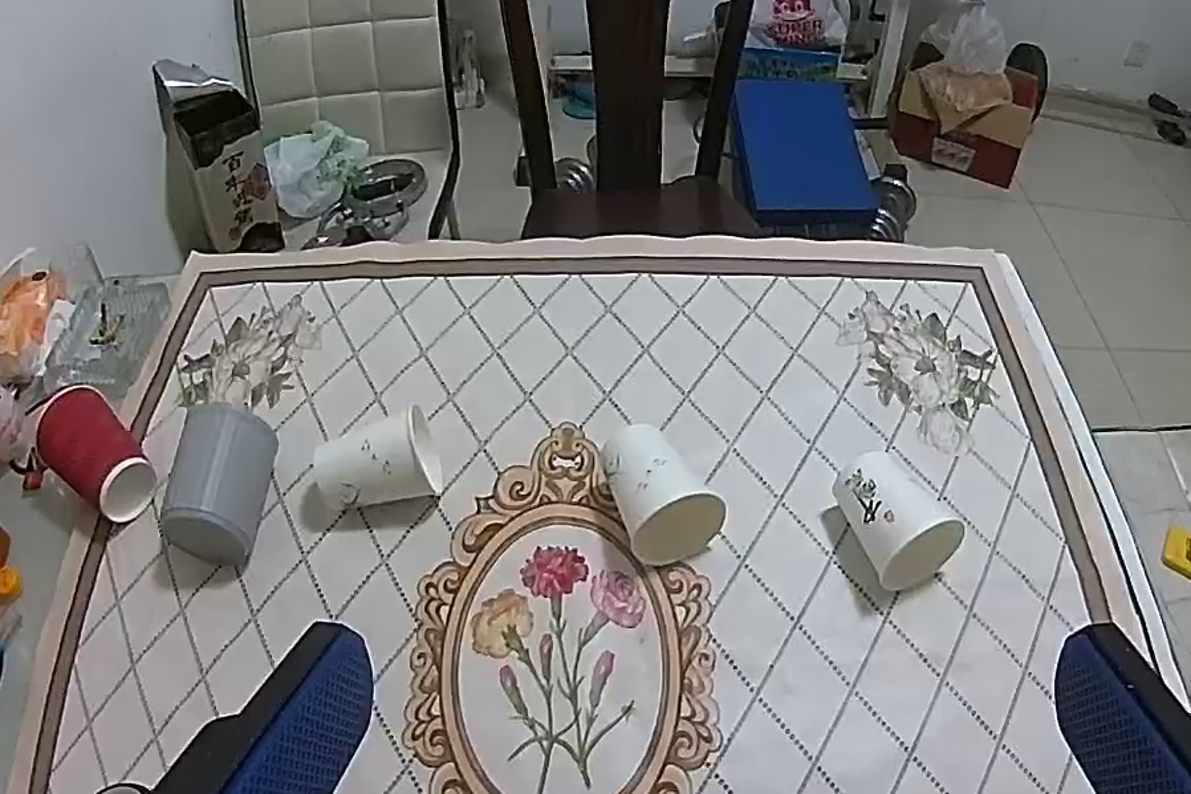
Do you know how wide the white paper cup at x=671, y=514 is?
2.2 inches
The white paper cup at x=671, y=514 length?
4.1 inches
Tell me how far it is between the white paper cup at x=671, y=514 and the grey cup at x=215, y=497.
13.2 inches
